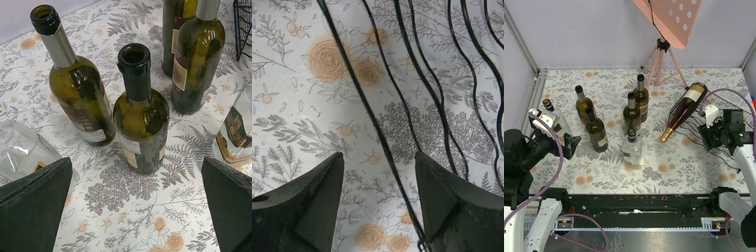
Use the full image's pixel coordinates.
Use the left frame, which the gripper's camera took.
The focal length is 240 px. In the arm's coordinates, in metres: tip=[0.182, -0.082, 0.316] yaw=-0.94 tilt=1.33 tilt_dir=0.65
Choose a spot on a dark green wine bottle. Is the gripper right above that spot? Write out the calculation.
Dark green wine bottle: at (141, 121)
Going straight down, the gripper lands at: (148, 218)
Gap right in the picture ≈ -0.002 m
Gap up in the picture ≈ 0.088 m
Picture right, in the arm's axes = (cos(yaw), sin(yaw)) = (cos(-0.94), sin(-0.94)) = (0.590, -0.808)
Picture up, in the arm's axes = (-sin(yaw), cos(yaw)) = (0.808, 0.590)
Move = gap right * picture right + gap up * picture up = -0.002 * (0.590, -0.808) + 0.088 * (0.808, 0.590) = (0.070, 0.054) m
Target = tip + move = (0.182, -0.082) + (0.070, 0.054) = (0.252, -0.028) m
Length of the move = sqrt(0.070^2 + 0.054^2) = 0.088 m
Lined up (within 0.02 m)? 0.088 >= 0.02, so no
